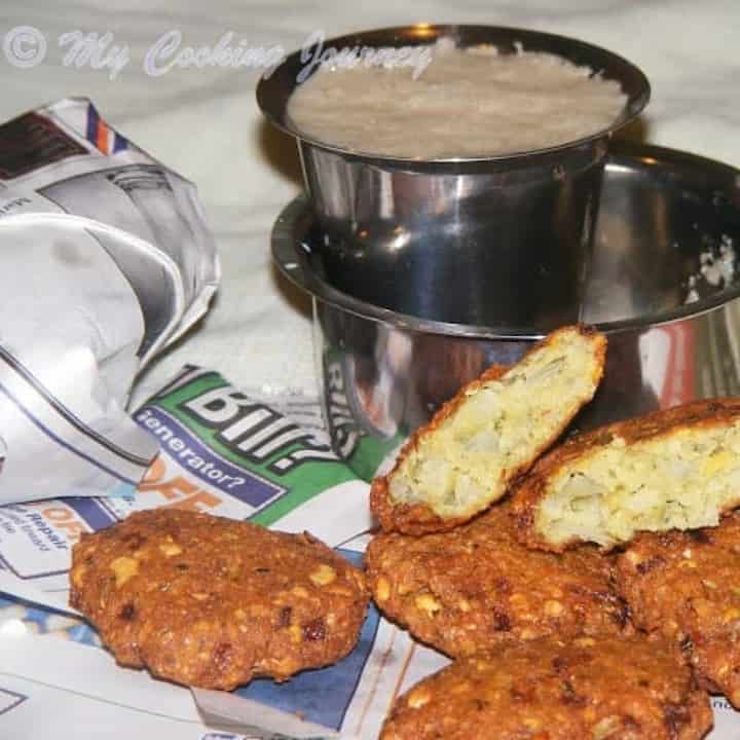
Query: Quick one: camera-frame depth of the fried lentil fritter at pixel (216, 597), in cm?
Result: 43.1 cm
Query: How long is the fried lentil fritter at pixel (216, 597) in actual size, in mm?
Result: 58 mm
